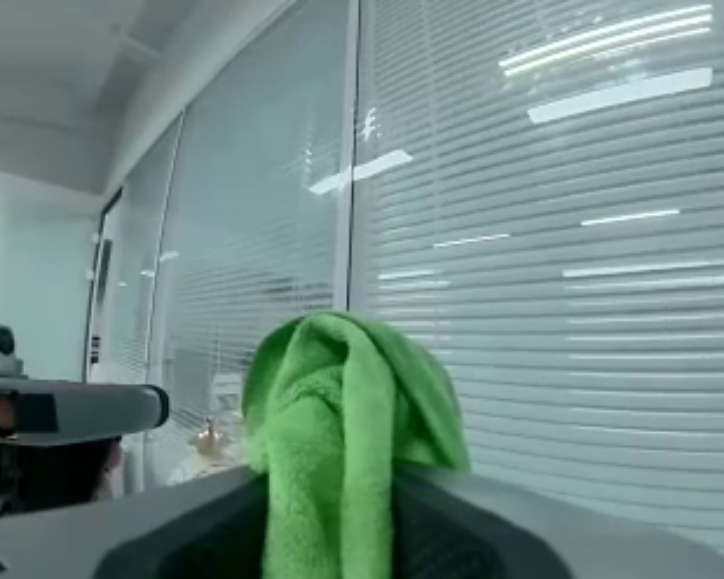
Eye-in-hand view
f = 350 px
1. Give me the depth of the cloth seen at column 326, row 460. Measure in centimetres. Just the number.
9.1
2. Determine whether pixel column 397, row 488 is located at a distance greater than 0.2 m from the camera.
Nope.
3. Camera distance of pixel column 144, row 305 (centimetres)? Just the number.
150.1
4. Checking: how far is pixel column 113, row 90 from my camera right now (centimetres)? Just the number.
252.9
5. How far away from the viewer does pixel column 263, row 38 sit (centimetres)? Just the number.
103.7
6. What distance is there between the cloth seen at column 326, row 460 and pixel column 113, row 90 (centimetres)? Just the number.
379.6
